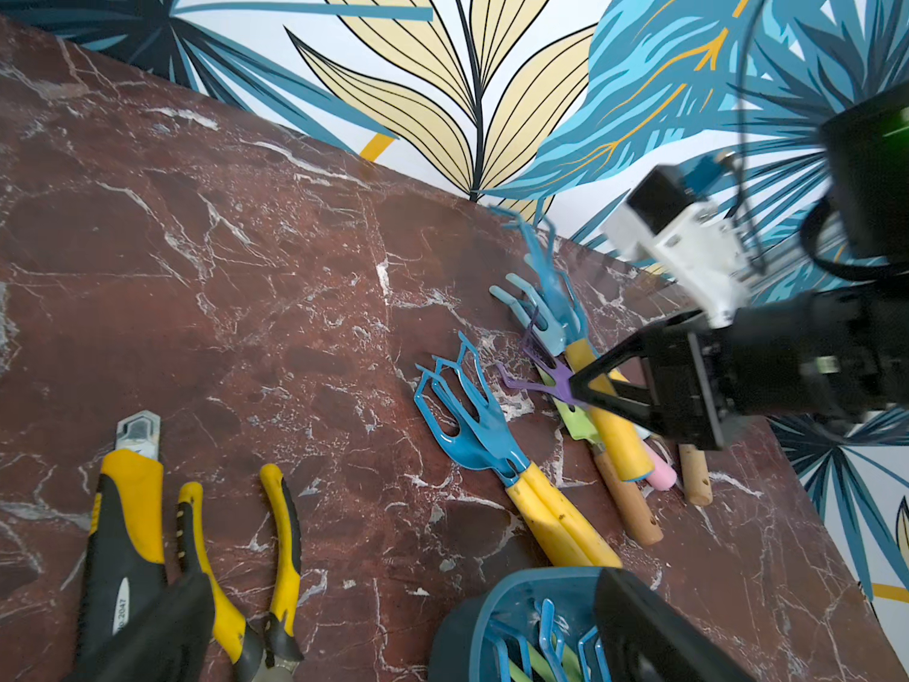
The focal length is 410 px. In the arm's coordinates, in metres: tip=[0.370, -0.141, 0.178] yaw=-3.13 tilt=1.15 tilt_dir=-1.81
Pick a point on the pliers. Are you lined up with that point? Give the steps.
Pliers: pixel (266, 656)
Where the gripper would land if lowered straight down: (259, 630)
Error right in the image: about 0.005 m
Error up in the image: about -0.010 m
Image right, in the arm's axes = (cos(yaw), sin(yaw)) = (cos(-3.13), sin(-3.13)) = (-1.000, -0.012)
Image up, in the arm's axes = (-sin(yaw), cos(yaw)) = (0.012, -1.000)
Move = error right * image right + error up * image up = 0.005 * (-1.000, -0.012) + (-0.010) * (0.012, -1.000) = (-0.005, 0.010) m
Goal = tip + move = (0.370, -0.141) + (-0.005, 0.010) = (0.365, -0.131) m
Length of the move = sqrt((-0.005)^2 + 0.010^2) = 0.011 m
Lined up (within 0.02 m)? 0.011 < 0.02, so yes
